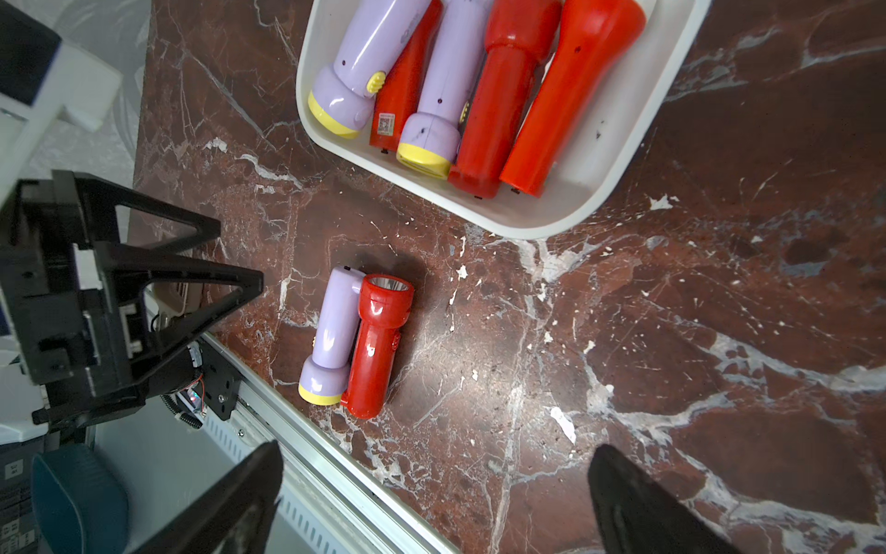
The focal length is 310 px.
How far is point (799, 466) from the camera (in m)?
0.180
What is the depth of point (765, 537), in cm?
18.8
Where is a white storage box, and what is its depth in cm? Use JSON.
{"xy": [583, 179], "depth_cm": 21.9}
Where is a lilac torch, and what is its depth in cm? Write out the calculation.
Location: (349, 81)
Edges: (340, 45), (389, 70)
Apparent size = √((389 − 340)² + (70 − 45)²) = 55 px
Actual size ≈ 3.8 cm
Distance = focal length × actual size / apparent size = 310 × 3.8 / 55 = 21.4 cm
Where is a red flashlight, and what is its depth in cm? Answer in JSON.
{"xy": [386, 293], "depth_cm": 25.1}
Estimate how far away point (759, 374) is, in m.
0.185
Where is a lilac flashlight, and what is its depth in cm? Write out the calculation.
Location: (429, 139)
Edges: (425, 78), (470, 91)
Apparent size = √((470 − 425)² + (91 − 78)²) = 47 px
Actual size ≈ 3.4 cm
Distance = focal length × actual size / apparent size = 310 × 3.4 / 47 = 22.4 cm
